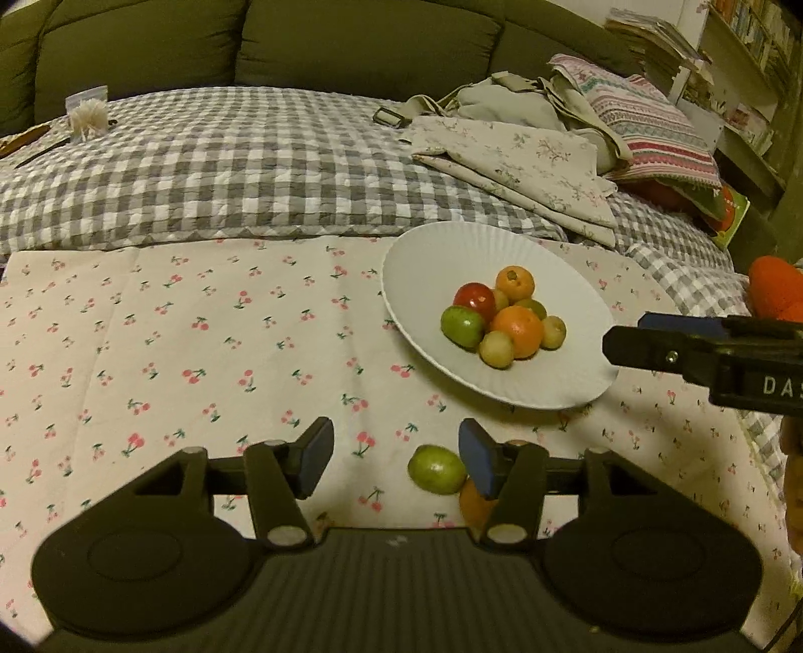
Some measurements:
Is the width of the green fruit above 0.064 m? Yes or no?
no
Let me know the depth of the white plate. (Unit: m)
0.331 m
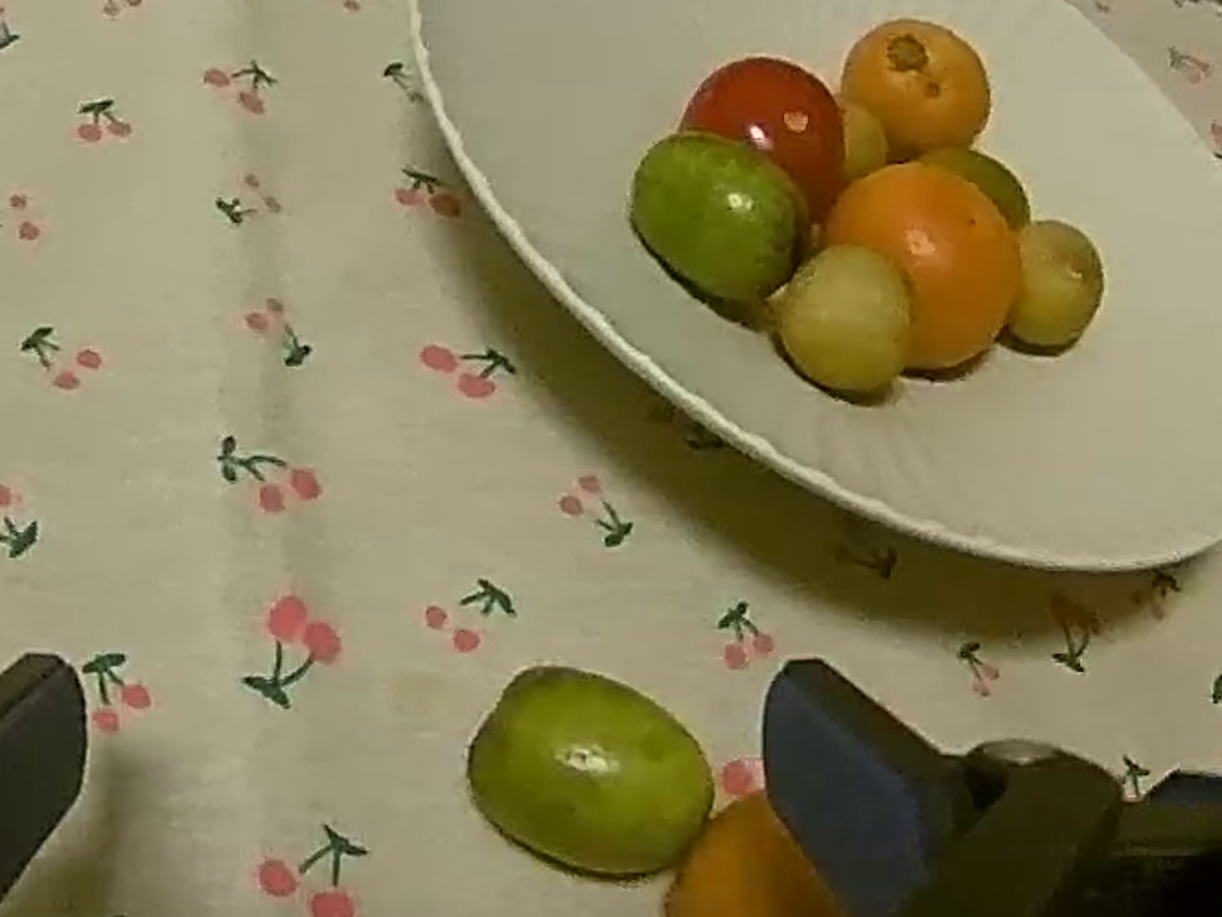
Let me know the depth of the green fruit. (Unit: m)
0.183 m
